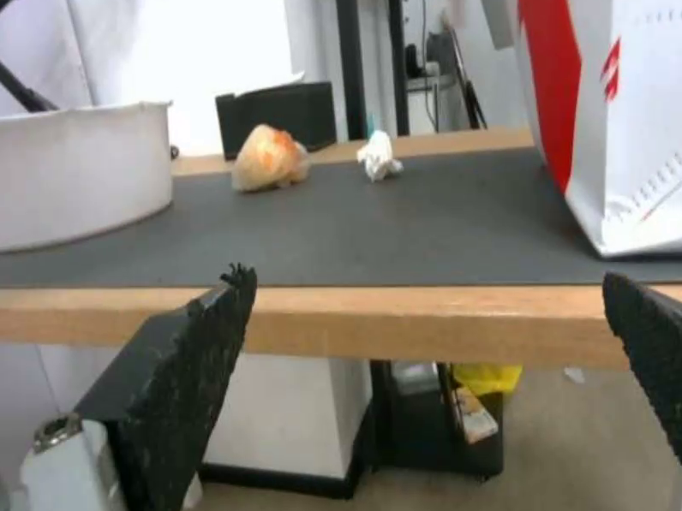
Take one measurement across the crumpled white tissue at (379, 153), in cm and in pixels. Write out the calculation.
Physical span ≈ 4.2 cm
Endpoints: (359, 163), (393, 148)
Apparent span = √((393 − 359)² + (163 − 148)²) = 37 px
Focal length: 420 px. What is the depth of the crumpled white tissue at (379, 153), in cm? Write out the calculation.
Distance = focal length × physical span ÷ apparent span = 420 × 4.2 ÷ 37 = 47.7 cm
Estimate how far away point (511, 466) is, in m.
1.22
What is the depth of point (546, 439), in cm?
128.9
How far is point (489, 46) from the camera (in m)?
2.75
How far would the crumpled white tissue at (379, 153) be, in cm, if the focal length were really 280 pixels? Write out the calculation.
Distance = focal length × physical span ÷ apparent span = 280 × 4.2 ÷ 37 = 31.8 cm
